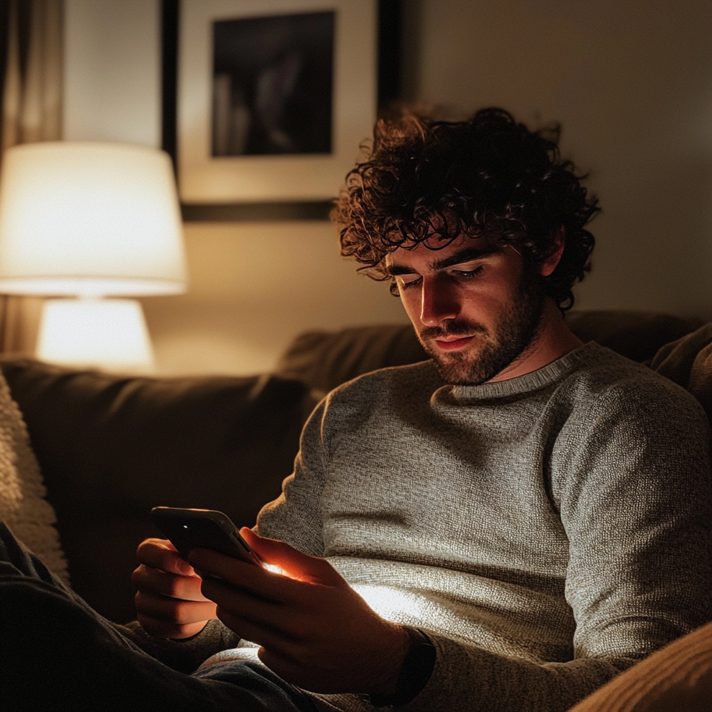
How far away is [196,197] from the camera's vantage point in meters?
2.31

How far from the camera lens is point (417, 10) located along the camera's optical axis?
2082 mm

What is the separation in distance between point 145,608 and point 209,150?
1.54m

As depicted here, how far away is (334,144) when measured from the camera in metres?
2.16

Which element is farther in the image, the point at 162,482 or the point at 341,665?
the point at 162,482

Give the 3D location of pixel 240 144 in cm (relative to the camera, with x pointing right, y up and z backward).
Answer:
(-31, 56, -225)

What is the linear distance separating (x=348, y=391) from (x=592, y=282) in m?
0.88

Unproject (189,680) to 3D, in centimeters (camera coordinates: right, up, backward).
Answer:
(-15, -29, -74)

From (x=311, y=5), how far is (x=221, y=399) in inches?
45.8

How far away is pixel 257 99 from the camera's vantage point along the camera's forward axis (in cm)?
222

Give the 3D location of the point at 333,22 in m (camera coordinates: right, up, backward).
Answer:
(-0.06, 0.85, -2.15)

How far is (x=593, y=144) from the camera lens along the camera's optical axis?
1916 mm

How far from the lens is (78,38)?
8.05ft

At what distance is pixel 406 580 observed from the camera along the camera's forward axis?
1.06 m

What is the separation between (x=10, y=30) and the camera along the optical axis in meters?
2.34

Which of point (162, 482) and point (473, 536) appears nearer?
point (473, 536)

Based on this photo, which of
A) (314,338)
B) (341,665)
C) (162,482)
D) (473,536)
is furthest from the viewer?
(314,338)

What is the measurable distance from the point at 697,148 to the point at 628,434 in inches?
44.3

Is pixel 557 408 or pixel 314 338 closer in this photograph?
pixel 557 408

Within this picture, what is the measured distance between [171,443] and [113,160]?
2.49 feet

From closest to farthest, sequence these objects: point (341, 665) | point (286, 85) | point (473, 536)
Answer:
point (341, 665), point (473, 536), point (286, 85)

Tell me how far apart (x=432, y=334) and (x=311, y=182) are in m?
1.12

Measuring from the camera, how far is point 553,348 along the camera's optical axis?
113 cm
